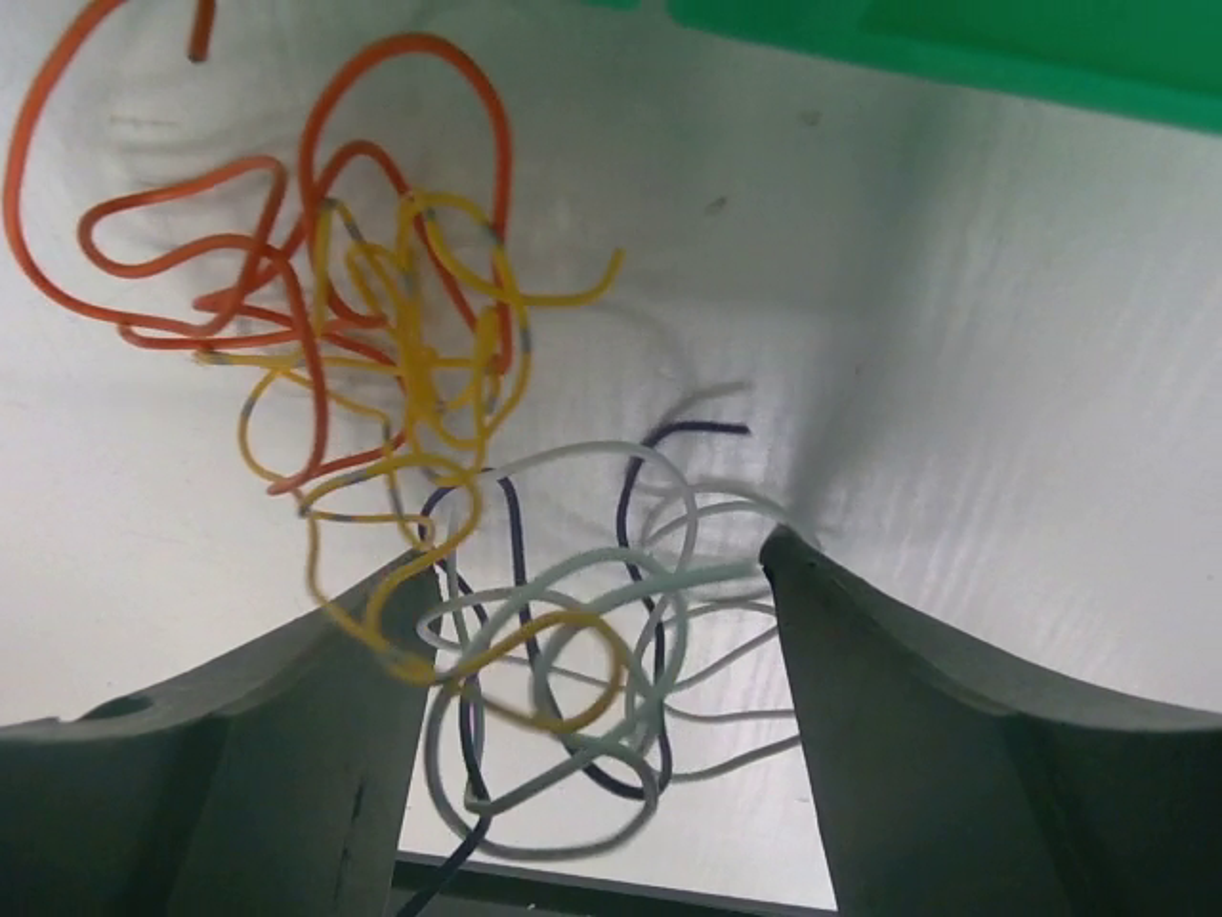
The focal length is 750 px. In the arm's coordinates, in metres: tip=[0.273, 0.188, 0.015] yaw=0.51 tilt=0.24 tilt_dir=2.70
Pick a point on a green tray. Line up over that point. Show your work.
Green tray: at (1138, 58)
Going straight down, the gripper lands at: (610, 535)
Offset right in the image: about 0.052 m
Offset up in the image: about 0.095 m
Image right, in the arm's axes = (cos(yaw), sin(yaw)) = (cos(0.51), sin(0.51)) = (0.873, 0.488)
Image up, in the arm's axes = (-sin(yaw), cos(yaw)) = (-0.488, 0.873)
Move = offset right * image right + offset up * image up = 0.052 * (0.873, 0.488) + 0.095 * (-0.488, 0.873) = (-0.001, 0.108) m
Goal = tip + move = (0.273, 0.188) + (-0.001, 0.108) = (0.272, 0.296) m
Distance to move = sqrt((-0.001)^2 + 0.108^2) = 0.108 m
Lined up already (within 0.02 m)? 0.108 >= 0.02, so no
